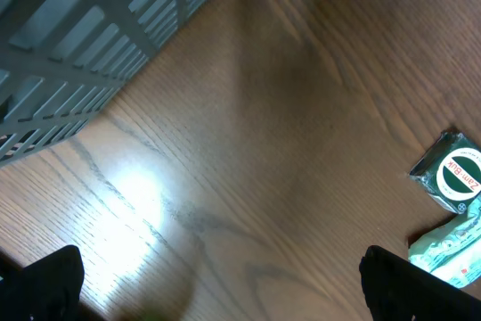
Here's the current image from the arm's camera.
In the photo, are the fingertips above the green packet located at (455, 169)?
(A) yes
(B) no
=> B
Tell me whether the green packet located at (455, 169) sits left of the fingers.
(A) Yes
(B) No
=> B
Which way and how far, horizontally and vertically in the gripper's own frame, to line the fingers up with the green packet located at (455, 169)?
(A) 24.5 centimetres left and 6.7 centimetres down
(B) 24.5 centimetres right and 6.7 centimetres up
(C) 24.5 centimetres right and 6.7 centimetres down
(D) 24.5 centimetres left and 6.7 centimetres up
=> C
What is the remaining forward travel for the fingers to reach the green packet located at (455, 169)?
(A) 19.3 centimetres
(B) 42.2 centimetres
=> A
